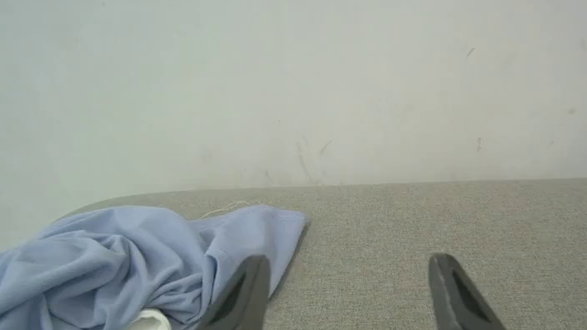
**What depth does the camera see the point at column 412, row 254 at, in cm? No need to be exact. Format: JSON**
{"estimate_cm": 33}

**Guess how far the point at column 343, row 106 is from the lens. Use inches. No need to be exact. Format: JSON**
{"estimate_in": 23}

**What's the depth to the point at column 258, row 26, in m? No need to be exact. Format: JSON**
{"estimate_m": 0.56}

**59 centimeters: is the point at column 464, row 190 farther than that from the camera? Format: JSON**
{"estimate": false}

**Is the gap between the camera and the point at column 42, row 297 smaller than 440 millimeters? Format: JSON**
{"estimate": true}

